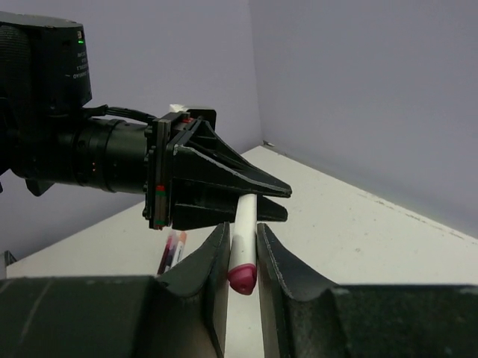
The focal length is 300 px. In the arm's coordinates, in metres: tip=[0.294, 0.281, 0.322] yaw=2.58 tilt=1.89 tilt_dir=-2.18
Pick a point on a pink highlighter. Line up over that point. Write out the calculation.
Pink highlighter: at (243, 268)
Spot straight below the gripper: below the picture
Gap right in the picture ≈ 0.001 m
Gap up in the picture ≈ -0.035 m, after correcting for the viewing angle (in raw pixels, the point is above the landing spot)
Picture right, in the arm's axes = (cos(yaw), sin(yaw)) = (cos(2.58), sin(2.58)) = (-0.846, 0.533)
Picture up, in the arm's axes = (-sin(yaw), cos(yaw)) = (-0.533, -0.846)
Move = gap right × picture right + gap up × picture up = 0.001 × (-0.846, 0.533) + (-0.035) × (-0.533, -0.846) = (0.018, 0.030) m
New position = tip + move = (0.294, 0.281) + (0.018, 0.030) = (0.312, 0.311) m
Distance to move = √(0.018² + 0.030²) = 0.035 m
Lined up before moving (within 0.02 m)? 0.035 ≥ 0.02, so no
